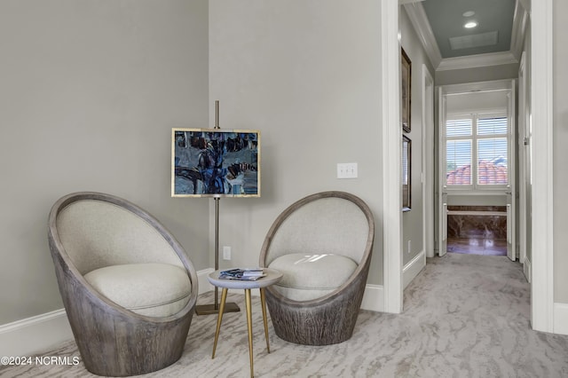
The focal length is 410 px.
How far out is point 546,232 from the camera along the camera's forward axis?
98.4 inches

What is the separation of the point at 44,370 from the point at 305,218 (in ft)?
5.53

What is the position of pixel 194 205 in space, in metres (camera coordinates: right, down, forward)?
(-0.75, 0.14, 3.43)

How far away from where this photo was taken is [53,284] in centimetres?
233

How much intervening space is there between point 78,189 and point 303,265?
4.66ft

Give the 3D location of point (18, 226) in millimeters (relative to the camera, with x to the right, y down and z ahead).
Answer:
(-1399, 198, 2156)

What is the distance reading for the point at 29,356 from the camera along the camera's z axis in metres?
2.12

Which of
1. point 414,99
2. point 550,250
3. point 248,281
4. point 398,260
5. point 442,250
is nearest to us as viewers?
point 248,281

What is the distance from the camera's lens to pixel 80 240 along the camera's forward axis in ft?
7.07

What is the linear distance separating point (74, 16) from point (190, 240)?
179cm

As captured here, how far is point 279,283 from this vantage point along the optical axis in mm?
2281

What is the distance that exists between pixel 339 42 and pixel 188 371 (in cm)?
248

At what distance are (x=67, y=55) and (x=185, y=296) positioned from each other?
158cm

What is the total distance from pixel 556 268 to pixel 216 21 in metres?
3.18

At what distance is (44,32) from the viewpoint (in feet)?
7.52

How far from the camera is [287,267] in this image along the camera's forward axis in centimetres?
231

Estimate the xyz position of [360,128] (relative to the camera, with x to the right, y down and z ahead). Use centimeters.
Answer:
(57, -45, 305)

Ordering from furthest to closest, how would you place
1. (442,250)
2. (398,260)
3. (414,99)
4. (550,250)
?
(442,250), (414,99), (398,260), (550,250)

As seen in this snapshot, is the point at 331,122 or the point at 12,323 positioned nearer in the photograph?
the point at 12,323

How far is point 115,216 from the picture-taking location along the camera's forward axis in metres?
2.36

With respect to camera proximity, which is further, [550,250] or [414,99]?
[414,99]

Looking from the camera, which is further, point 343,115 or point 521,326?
point 343,115

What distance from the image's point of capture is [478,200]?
7.84 m
